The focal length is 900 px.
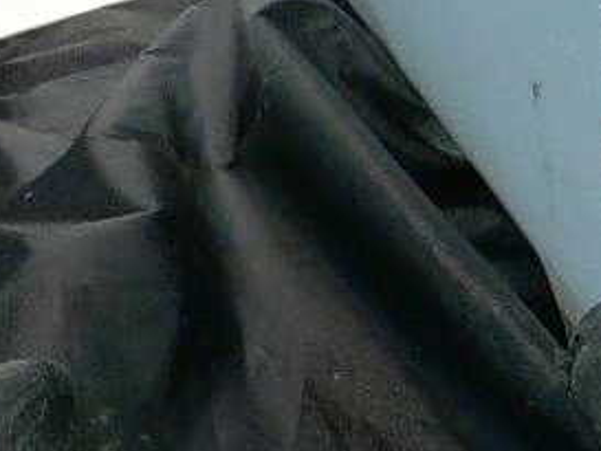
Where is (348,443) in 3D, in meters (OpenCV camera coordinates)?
(0.009, 0.040, 0.161)

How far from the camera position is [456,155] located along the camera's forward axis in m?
0.219

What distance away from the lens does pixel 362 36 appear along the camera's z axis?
0.288m

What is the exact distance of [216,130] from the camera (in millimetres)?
273

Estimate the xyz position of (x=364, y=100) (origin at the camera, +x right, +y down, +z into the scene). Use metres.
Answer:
(0.019, -0.036, 0.261)

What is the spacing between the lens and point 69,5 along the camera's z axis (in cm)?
63.4

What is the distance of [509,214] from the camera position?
0.191 meters

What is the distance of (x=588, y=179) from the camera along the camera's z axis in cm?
14.9

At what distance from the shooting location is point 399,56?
0.262 m

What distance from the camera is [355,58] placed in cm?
27.9

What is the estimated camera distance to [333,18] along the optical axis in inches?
11.86
